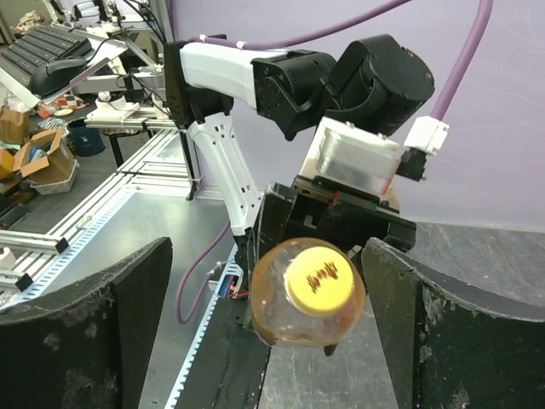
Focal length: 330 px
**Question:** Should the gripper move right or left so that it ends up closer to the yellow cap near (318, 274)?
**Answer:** right

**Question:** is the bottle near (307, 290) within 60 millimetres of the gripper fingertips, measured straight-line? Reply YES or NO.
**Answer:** YES

